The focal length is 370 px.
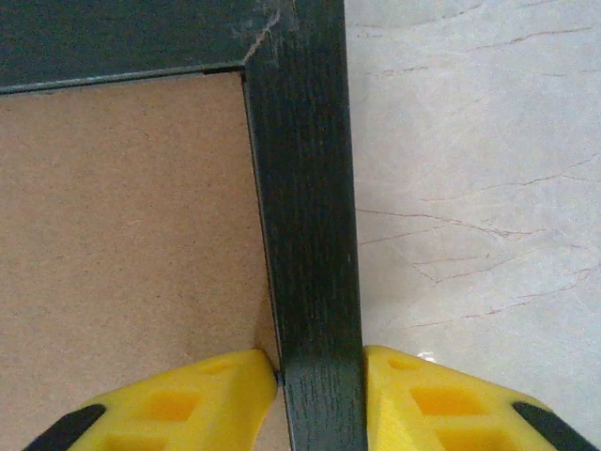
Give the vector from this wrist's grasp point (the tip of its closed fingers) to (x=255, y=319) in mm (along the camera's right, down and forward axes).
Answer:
(-12, -11, 1)

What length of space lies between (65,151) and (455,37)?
9.5 centimetres

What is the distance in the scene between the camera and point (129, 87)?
3.23 inches

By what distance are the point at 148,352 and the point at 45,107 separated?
0.216 ft

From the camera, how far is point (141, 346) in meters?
0.099

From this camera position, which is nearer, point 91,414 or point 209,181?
point 91,414

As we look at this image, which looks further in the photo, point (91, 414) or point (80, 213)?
point (80, 213)

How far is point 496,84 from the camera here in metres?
0.086

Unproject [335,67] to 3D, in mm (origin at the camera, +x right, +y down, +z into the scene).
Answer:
(8, -31, 71)

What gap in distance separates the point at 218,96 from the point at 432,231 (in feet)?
0.207

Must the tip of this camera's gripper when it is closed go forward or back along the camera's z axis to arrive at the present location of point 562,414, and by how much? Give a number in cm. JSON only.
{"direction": "forward", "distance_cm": 2.1}

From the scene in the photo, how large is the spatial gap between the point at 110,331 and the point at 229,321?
3.4 centimetres

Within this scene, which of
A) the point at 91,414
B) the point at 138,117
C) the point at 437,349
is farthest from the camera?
the point at 437,349

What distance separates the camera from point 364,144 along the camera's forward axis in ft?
0.298

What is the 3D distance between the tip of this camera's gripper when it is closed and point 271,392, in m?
0.010

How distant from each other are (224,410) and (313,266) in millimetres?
33

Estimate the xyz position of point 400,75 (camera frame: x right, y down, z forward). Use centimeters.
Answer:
(2.4, -3.5, 8.6)

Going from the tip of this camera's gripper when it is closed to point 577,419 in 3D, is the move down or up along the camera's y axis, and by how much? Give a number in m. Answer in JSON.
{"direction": "down", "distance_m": 0.025}

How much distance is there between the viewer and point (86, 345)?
10.1 cm

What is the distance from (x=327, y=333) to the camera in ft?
0.276

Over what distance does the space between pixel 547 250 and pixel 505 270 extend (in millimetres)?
12

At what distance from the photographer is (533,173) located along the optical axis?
0.303 ft

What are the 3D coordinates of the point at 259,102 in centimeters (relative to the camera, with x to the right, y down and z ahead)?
(-0.7, -2.5, 7.4)

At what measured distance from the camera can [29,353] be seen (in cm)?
10.4

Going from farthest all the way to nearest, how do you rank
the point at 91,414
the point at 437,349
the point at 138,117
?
the point at 437,349, the point at 138,117, the point at 91,414

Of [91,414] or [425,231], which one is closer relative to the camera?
[91,414]

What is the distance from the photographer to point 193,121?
83mm
